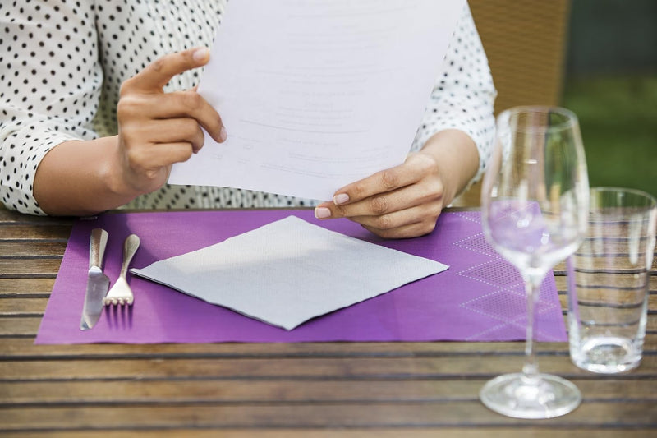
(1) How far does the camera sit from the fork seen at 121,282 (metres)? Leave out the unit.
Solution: 1.184
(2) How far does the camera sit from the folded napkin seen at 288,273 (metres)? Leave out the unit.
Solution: 1.215
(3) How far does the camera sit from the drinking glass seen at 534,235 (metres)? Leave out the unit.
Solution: 0.975
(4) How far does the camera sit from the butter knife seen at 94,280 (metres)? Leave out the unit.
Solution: 1.201
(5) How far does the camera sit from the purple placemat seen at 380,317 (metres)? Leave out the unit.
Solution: 1.125
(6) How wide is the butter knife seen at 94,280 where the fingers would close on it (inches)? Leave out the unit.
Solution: 0.8
